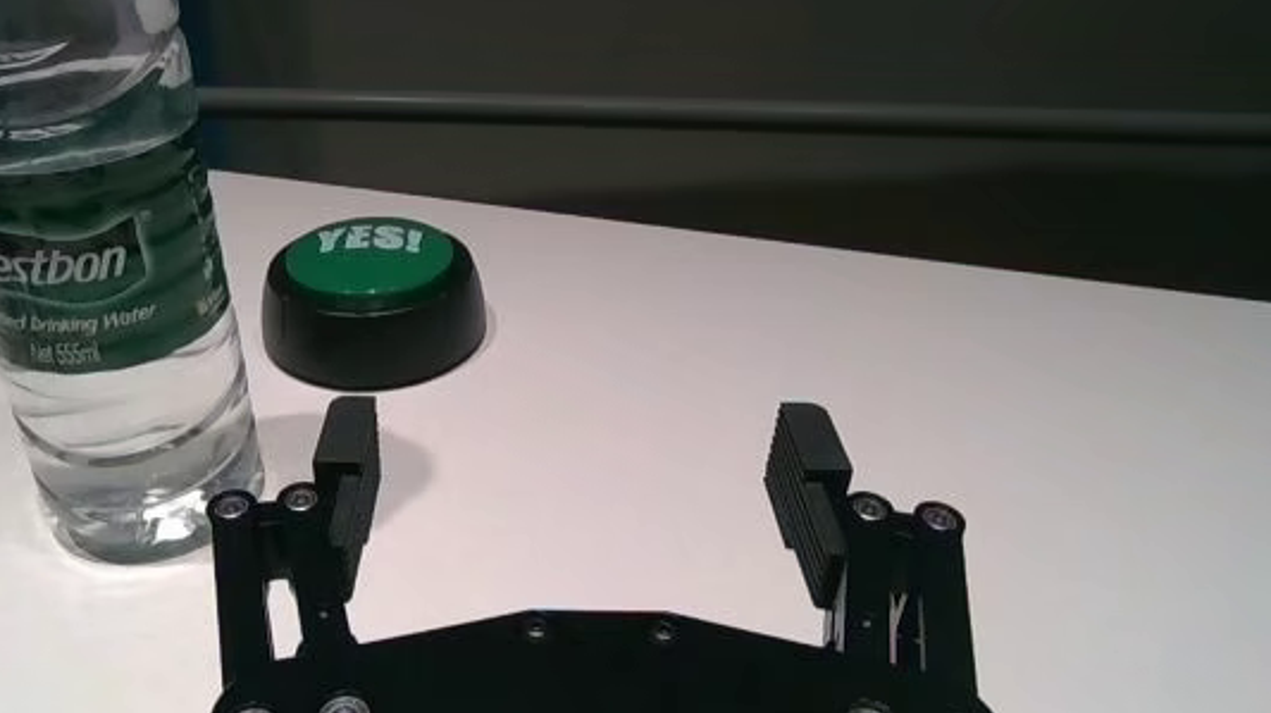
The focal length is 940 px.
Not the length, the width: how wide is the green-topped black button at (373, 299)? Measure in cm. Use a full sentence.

Width-wise, the green-topped black button at (373, 299) comes in at 8.2 centimetres.

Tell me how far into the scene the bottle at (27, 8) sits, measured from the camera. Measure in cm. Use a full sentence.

The z-distance from the camera to the bottle at (27, 8) is 19.0 centimetres.

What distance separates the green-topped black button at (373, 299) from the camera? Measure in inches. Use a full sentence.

The estimated depth of the green-topped black button at (373, 299) from the camera is 13.3 inches.

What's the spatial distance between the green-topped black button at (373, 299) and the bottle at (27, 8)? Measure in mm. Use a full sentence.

A straight line from the green-topped black button at (373, 299) to the bottle at (27, 8) would be 167 millimetres long.

